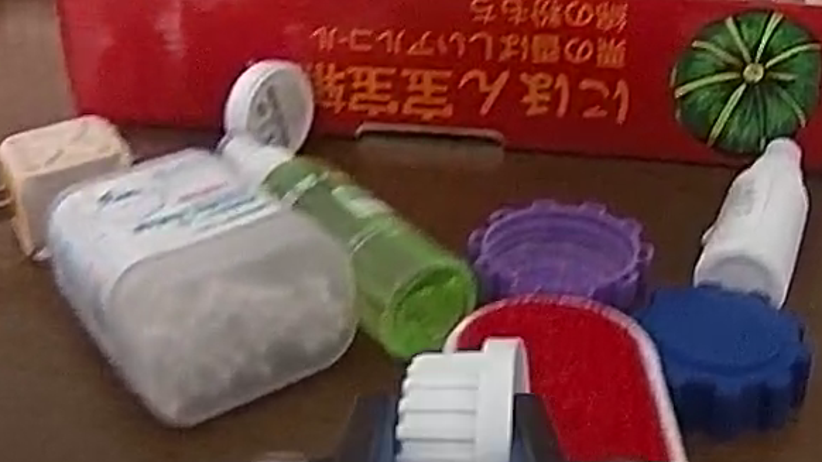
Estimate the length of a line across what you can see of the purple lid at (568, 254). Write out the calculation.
True span ~ 5.5 cm
Edges: (468, 248), (651, 259)
Span in the image = sqrt((651 - 468)**2 + (259 - 248)**2) = 183 px
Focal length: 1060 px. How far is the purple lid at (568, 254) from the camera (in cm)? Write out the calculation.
Distance from the camera = focal length * true span / span in the image = 1060 * 5.5 / 183 = 31.9 cm
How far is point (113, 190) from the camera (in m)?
0.305
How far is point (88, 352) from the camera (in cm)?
30.2
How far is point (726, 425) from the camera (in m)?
0.266
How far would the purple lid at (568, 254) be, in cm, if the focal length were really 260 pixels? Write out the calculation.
Distance from the camera = focal length * true span / span in the image = 260 * 5.5 / 183 = 7.8 cm
